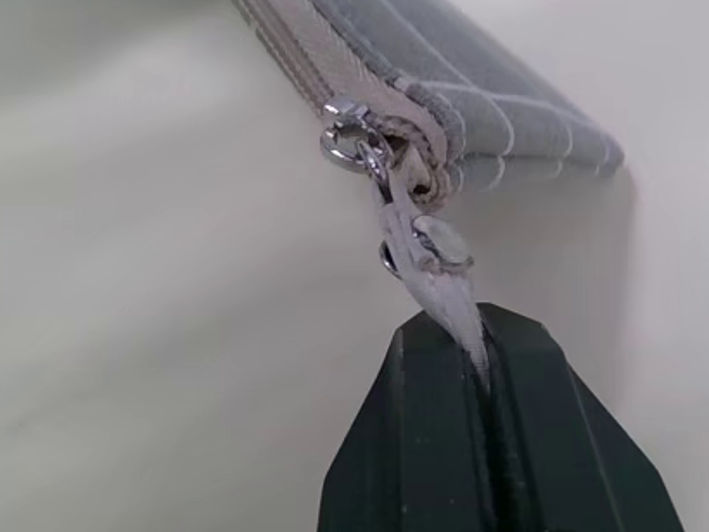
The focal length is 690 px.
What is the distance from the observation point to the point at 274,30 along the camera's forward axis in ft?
0.342

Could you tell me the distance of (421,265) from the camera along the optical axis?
8.2 centimetres

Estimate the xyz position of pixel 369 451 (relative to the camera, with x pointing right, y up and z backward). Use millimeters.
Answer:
(2, -18, -66)

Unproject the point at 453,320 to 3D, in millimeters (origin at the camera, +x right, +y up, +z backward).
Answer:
(11, -6, -78)

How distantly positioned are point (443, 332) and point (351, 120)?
0.101 feet

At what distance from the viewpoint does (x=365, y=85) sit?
0.093m

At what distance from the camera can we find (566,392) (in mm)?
68

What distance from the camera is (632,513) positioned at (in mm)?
58

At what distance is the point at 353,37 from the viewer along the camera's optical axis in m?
0.101

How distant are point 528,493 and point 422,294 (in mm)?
28

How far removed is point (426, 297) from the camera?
8.0cm

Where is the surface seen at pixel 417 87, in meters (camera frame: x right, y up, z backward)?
(0.009, 0.025, -0.094)

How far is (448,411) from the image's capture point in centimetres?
6.6

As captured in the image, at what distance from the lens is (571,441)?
63 millimetres
